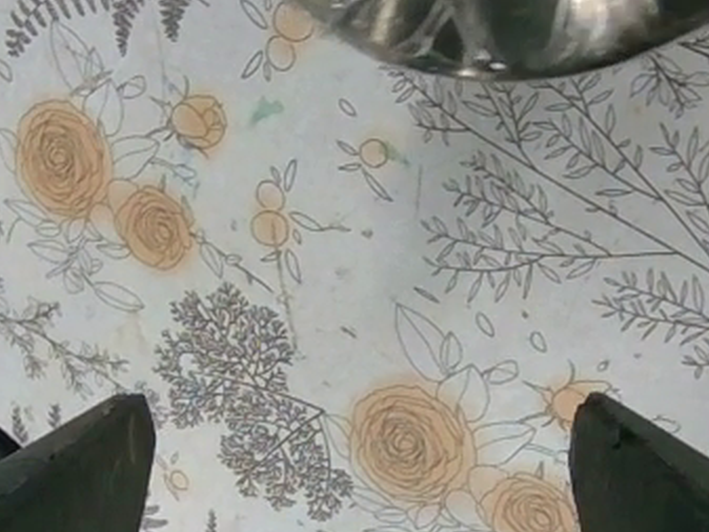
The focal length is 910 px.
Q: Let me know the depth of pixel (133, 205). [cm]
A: Pixel (133, 205) has a depth from the camera of 29.6cm.
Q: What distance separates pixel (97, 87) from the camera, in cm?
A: Pixel (97, 87) lies at roughly 29.1cm from the camera.
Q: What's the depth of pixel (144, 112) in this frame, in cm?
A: Seen from the camera, pixel (144, 112) lies at a depth of 28.6cm.
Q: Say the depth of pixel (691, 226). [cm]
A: The distance between the lens and pixel (691, 226) is 22.7cm.
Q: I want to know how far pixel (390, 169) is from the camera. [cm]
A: The distance between the lens and pixel (390, 169) is 25.6cm.
